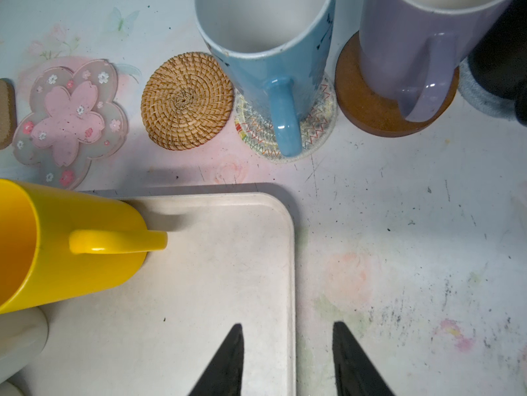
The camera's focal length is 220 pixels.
- Would a camera move just long enough to touch the brown disc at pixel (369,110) be too short to touch the light blue cup?
(A) no
(B) yes
- A
- If the brown disc tows the light blue cup behind it, which way is the pair heading in the image, right or left?
(A) left
(B) right
- B
- Of the two ends of the x-interval covering the lavender mug and the pale woven round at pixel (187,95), which, left or right, is set by the lavender mug?
(A) left
(B) right
- B
- To grab the pale woven round, should the gripper head left or right in the camera's view?
(A) right
(B) left
- B
- Facing the camera, which way do I nudge the light blue cup so it gets nearer the lavender mug, my left or right?
(A) left
(B) right
- A
- In a depth visualization where nearer surfaces are drawn brighter, which would appear darker, the lavender mug or the brown disc?
(A) the lavender mug
(B) the brown disc
- B
